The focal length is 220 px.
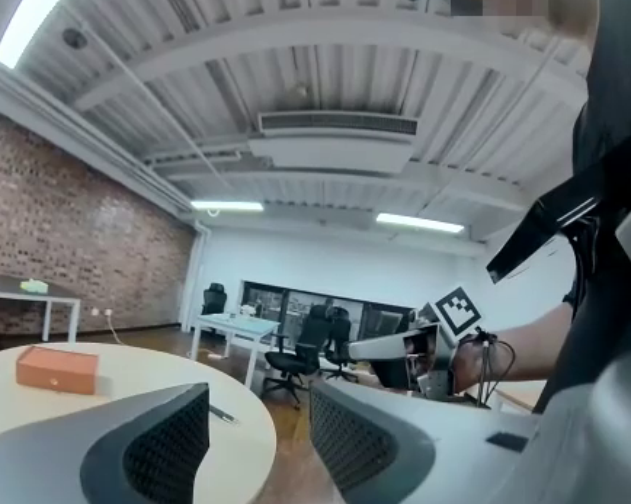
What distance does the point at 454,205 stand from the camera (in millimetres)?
3331

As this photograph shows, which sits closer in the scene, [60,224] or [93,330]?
[60,224]

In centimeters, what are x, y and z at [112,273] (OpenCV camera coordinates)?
(-300.7, 26.7, 239.7)

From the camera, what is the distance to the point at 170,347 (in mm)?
2730

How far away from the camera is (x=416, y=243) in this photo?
3.873m

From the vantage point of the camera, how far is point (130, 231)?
106.60 inches

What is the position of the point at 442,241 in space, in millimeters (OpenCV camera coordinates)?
(2286, -209, 3873)

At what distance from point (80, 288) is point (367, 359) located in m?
3.503

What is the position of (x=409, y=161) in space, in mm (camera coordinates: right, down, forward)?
(1202, -1130, 2717)

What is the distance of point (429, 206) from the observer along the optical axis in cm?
344.7

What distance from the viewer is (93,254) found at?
2046mm

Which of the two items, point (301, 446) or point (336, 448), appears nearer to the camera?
point (336, 448)

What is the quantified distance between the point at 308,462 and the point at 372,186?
132.48 inches

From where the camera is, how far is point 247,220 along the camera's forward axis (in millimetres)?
4155

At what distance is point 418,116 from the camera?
2.075m

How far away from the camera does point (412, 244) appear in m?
3.870

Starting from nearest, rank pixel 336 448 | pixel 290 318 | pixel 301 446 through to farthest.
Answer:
pixel 336 448
pixel 301 446
pixel 290 318

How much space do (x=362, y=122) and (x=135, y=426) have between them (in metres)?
2.236

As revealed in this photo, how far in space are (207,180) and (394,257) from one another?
3.724m

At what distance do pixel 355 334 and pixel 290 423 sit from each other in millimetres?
2622

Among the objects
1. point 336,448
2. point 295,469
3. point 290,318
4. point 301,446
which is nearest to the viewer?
point 336,448

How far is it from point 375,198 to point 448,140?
1476mm

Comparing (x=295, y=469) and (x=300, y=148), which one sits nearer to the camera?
(x=295, y=469)
